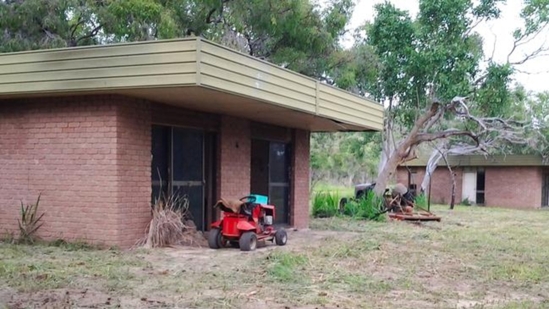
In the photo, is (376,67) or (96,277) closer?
(96,277)

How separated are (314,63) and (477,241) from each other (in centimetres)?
787

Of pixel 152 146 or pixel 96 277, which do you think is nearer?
pixel 96 277

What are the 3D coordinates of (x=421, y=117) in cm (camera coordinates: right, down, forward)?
(535, -135, 2145)

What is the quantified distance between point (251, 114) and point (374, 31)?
9.52m

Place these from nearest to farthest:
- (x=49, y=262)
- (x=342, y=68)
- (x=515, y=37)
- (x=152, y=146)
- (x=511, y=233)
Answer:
(x=49, y=262), (x=152, y=146), (x=511, y=233), (x=342, y=68), (x=515, y=37)

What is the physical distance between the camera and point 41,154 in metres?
9.76

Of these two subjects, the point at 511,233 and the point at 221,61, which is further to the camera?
the point at 511,233

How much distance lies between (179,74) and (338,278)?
3.43 m

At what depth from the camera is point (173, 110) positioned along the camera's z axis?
1055 centimetres

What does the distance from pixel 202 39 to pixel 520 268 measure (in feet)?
18.6

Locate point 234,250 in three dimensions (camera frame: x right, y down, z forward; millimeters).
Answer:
(-661, 1587, 9719)

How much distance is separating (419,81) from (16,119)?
13922 millimetres

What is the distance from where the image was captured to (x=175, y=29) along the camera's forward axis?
14.2 m

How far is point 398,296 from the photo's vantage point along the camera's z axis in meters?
6.57

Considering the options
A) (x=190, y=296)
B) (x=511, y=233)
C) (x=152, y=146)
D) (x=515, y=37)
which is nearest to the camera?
(x=190, y=296)

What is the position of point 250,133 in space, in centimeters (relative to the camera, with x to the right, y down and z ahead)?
(-52, -46, 1285)

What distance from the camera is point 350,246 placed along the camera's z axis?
33.8 feet

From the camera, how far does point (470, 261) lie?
31.0 feet

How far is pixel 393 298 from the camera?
6465 mm

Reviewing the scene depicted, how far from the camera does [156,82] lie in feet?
26.8

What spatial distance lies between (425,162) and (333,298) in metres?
27.5

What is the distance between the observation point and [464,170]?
3244 centimetres
